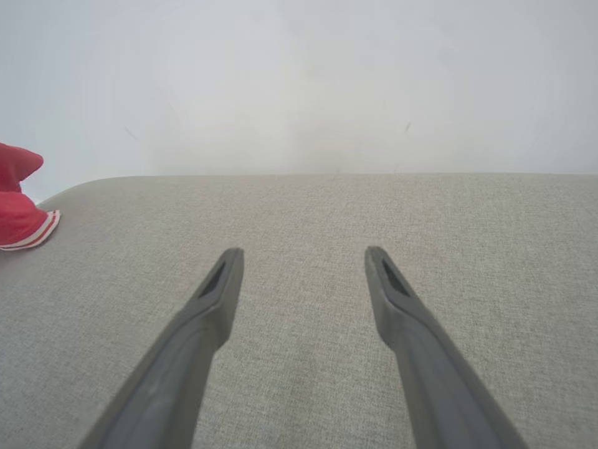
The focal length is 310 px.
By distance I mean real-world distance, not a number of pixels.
Measure how far the spot at pixel x=380, y=171 and the spot at pixel x=288, y=172 are from each other.
Answer: 170 millimetres
Would you say the spot at pixel x=303, y=229 lies more than 200 millimetres from where the camera is? (yes/no)
Answer: yes
Using depth, how far is the spot at pixel x=453, y=145 from the spot at pixel x=6, y=64?
Answer: 948 millimetres
